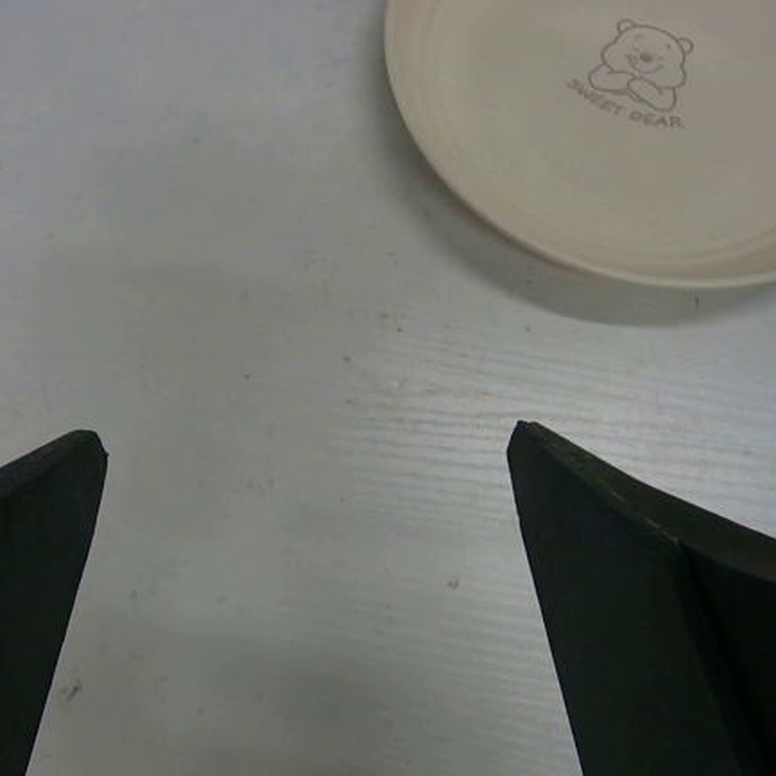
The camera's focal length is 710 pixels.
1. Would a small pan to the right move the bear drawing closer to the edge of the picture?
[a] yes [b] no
[b] no
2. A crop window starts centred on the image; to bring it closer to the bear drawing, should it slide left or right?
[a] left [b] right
[b] right
